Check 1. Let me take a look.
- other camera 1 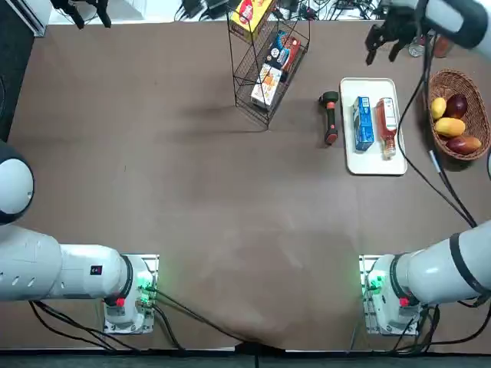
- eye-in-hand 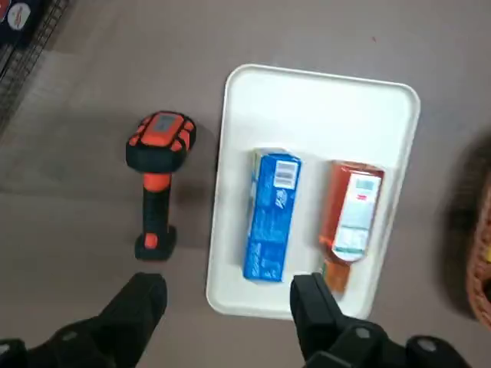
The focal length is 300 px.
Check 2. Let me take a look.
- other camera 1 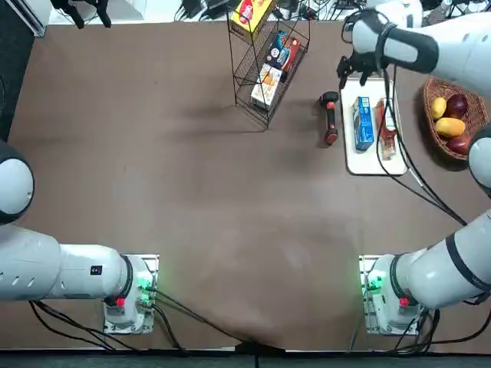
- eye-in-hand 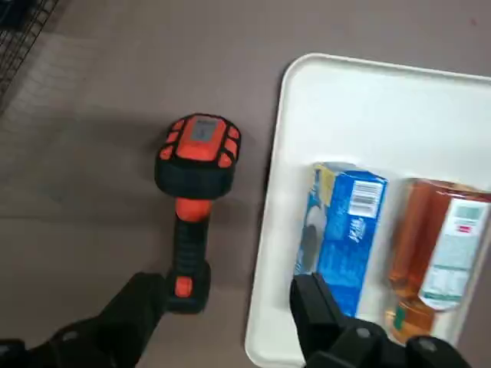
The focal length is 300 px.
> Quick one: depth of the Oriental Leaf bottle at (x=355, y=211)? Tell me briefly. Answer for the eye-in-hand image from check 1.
About 38.2 cm from the camera.
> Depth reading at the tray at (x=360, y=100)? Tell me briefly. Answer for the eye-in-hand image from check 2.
Maybe 31.5 cm.
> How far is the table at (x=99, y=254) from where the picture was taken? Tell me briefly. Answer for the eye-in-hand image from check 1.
46.2 cm.
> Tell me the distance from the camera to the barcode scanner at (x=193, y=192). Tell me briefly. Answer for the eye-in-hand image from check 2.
Somewhere near 23.9 cm.
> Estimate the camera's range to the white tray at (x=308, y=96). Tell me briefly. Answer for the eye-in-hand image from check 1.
The white tray at (x=308, y=96) sits about 40.5 cm away.
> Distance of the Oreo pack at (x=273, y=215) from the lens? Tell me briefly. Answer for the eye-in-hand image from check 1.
Maybe 38.8 cm.
